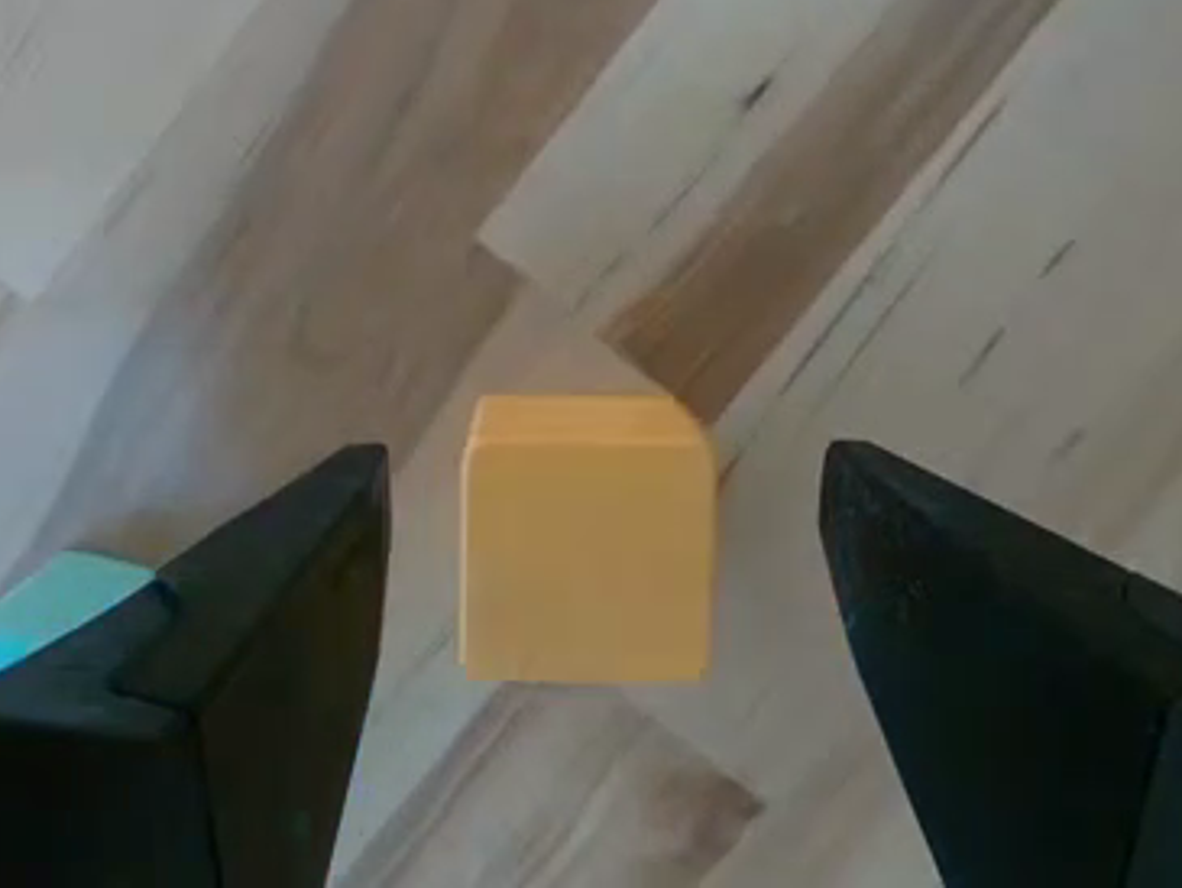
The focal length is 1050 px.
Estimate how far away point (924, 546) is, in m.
0.084
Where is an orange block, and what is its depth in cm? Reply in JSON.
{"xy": [587, 471], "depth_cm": 12.1}
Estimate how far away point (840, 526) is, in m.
0.103
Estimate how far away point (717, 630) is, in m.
0.156
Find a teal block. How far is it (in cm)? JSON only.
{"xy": [82, 581], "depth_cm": 14.6}
